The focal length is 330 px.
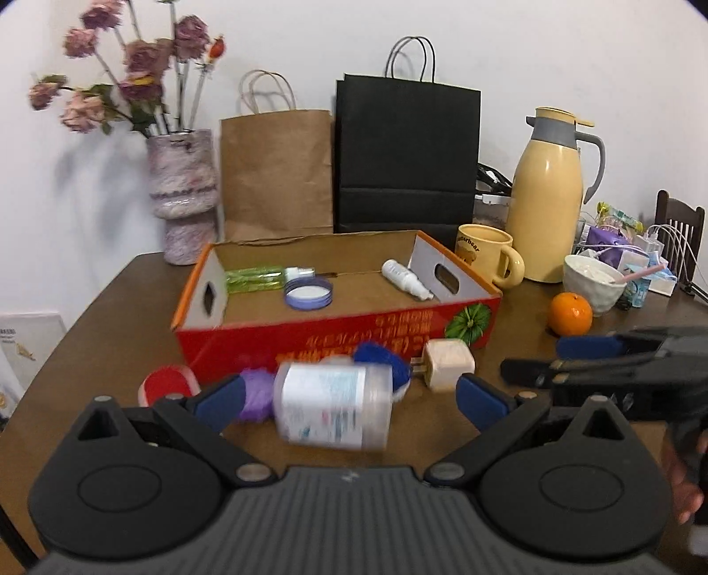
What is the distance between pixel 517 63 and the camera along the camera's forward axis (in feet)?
1.797

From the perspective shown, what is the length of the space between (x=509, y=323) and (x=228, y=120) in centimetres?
57.5

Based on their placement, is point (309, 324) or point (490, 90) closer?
point (309, 324)

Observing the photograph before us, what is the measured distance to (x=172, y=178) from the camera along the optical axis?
46.1 cm

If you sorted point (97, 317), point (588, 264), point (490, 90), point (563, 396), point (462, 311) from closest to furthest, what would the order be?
point (563, 396)
point (462, 311)
point (97, 317)
point (588, 264)
point (490, 90)

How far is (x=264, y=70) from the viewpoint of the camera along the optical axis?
1.611ft

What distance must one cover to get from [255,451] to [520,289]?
0.467 meters

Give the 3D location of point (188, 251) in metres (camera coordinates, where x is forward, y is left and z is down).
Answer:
(0.539, 0.294, -0.078)

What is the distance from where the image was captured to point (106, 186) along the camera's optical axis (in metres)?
0.544

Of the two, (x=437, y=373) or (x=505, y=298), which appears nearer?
(x=437, y=373)

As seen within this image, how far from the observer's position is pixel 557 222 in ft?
1.557

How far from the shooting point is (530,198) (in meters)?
0.487

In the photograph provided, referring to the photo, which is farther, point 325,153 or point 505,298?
point 325,153

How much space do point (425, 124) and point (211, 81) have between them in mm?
413

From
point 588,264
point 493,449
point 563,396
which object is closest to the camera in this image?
point 493,449

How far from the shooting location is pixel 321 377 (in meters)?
0.223

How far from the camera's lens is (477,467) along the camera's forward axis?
0.060 metres

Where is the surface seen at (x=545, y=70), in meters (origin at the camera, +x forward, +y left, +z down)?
(0.557, -0.467, -0.542)

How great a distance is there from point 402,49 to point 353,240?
0.420 meters

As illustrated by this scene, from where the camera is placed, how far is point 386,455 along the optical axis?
238mm

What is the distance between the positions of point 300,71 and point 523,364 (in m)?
0.609

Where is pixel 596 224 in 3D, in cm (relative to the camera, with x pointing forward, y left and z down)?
(65.5, -61.9, -18.0)

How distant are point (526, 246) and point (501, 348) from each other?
0.252m
